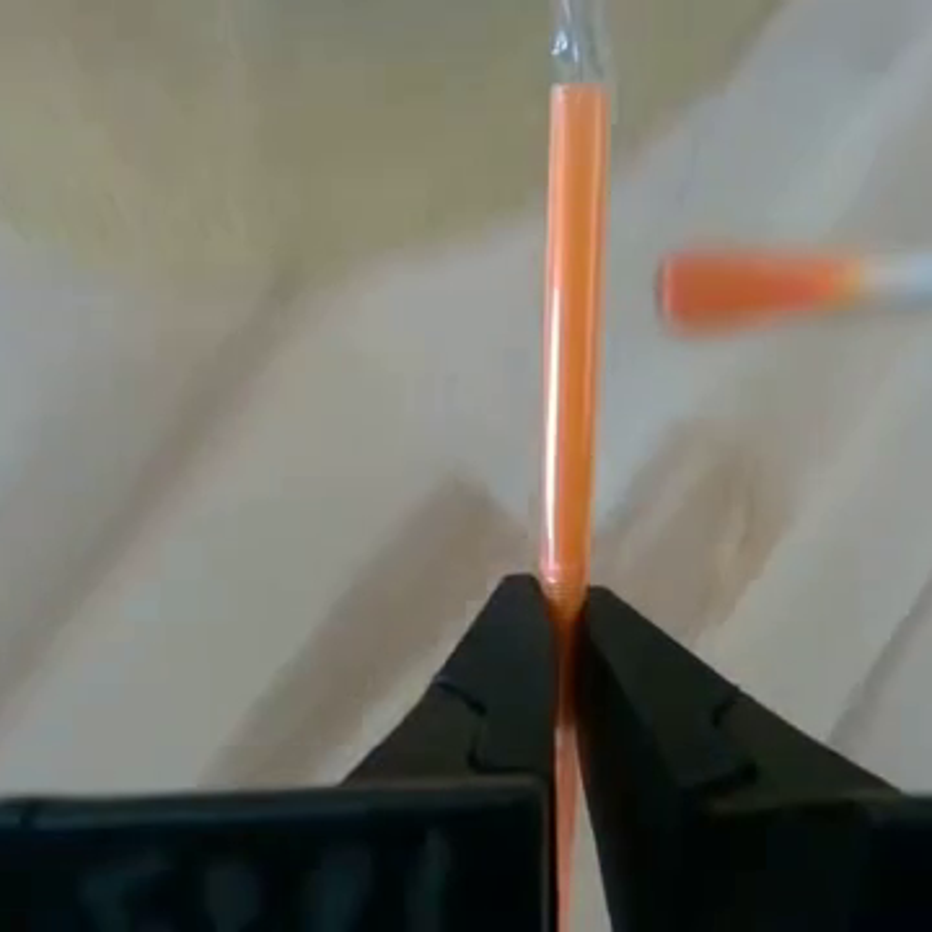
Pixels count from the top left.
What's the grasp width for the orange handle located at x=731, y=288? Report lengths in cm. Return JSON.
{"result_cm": 1.9}
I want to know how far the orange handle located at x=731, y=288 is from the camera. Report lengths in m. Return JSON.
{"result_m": 0.228}
